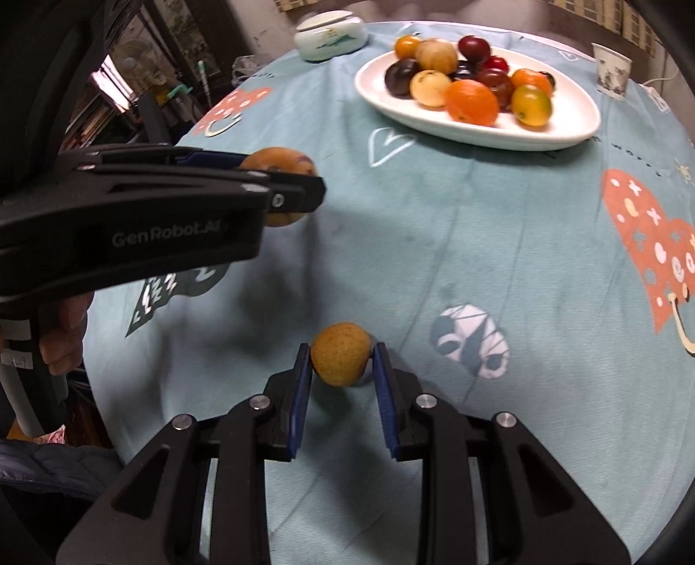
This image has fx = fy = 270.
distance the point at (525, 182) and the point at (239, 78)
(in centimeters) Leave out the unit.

130

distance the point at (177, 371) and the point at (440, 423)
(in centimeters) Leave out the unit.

18

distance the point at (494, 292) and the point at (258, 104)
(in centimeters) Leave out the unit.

39

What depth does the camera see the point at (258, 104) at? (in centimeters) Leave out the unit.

31

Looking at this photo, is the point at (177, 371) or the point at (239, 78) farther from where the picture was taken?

point at (239, 78)

